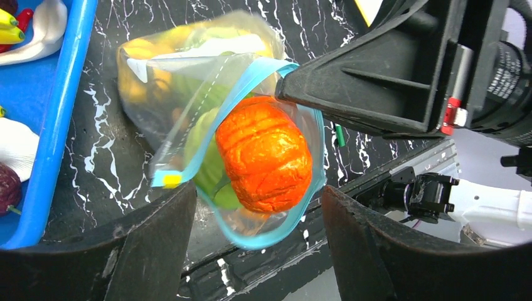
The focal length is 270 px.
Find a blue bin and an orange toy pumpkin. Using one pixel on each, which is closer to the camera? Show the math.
Blue bin: pixel (39, 83), depth ≈ 32.2 cm
Orange toy pumpkin: pixel (263, 147), depth ≈ 13.8 cm
Compare the depths: 13.8 < 32.2
Closer to the camera: orange toy pumpkin
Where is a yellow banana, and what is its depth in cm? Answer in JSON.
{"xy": [15, 34], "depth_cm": 27.5}
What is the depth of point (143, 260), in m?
0.082
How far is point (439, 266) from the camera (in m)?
0.047
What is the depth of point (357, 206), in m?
0.105
